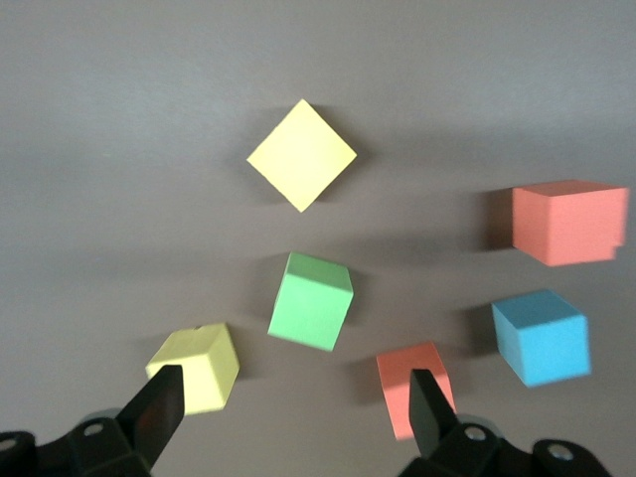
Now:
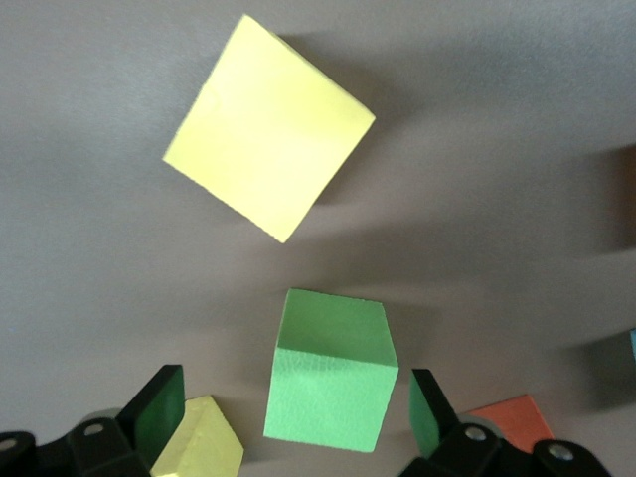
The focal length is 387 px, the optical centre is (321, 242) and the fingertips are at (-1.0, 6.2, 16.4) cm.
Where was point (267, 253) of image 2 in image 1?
[281, 228]
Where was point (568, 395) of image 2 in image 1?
[456, 343]
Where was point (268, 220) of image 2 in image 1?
[295, 198]
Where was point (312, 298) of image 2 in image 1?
[305, 258]
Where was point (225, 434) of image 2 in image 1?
[230, 351]
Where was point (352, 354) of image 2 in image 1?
[328, 282]
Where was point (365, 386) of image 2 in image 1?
[333, 303]
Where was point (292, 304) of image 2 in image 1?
[293, 258]
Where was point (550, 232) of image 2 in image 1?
[447, 235]
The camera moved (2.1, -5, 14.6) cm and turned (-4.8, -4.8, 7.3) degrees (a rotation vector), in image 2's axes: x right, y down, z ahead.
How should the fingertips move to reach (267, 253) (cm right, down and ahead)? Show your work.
Same point in image 1: (281, 228)
Lens distortion: small
Without the rotation = (281, 228) rotated by (4.8, 4.8, -7.3) degrees = (310, 199)
Disparity in y = 199 - 253 = -54 px
Pixels from centre = 199 - 242 = -43 px
Depth = (focal length * move down - pixels from centre * move ahead) / disparity = (387 * (-5) - (-43) * 14.6) / (-54) = (-1935 - (-627.8)) / (-54) = -1307.2 / (-54) = 24.2 cm
Right of the camera = (x - centre x) * depth / focal length = (267 - 321) * 24.2 / 387 = -3.4 cm
Down from the camera = (y - centre y) * depth / focal length = (253 - 242) * 24.2 / 387 = 0.7 cm
Offset = (right, down, depth) - fingertips = (-3.4, 0.7, 24.2) - (-1.0, 6.2, 16.4) = (-2.4, -5.5, 7.8) cm
Between the fingers? no
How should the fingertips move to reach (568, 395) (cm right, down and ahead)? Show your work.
Same point in image 1: (456, 343)
Lens distortion: small
Without the rotation = (456, 343) rotated by (4.8, 4.8, -7.3) degrees = (501, 292)
Disparity in y = 292 - 395 = -103 px
Pixels from centre = 292 - 242 = 50 px
Depth = (focal length * move down - pixels from centre * move ahead) / disparity = (387 * (-5) - 50 * 14.6) / (-103) = (-1935 - 730) / (-103) = -2665 / (-103) = 25.9 cm
Right of the camera: about 16.8 cm
Down from the camera: about 10.3 cm
Offset = (right, down, depth) - fingertips = (16.8, 10.3, 25.9) - (-1.0, 6.2, 16.4) = (17.8, 4.1, 9.5) cm
Between the fingers? no
